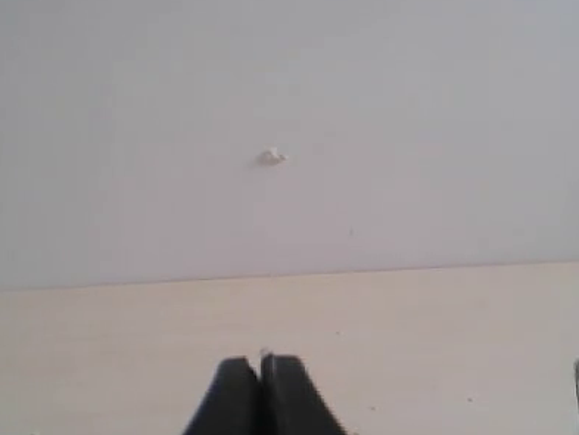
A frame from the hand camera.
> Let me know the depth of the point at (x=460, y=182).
28.9 in
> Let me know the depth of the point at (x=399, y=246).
29.5 in
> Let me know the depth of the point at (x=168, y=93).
24.9 in
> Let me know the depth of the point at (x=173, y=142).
25.6 in
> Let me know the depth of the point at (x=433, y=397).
21.4 in
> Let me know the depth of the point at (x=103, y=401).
20.3 in
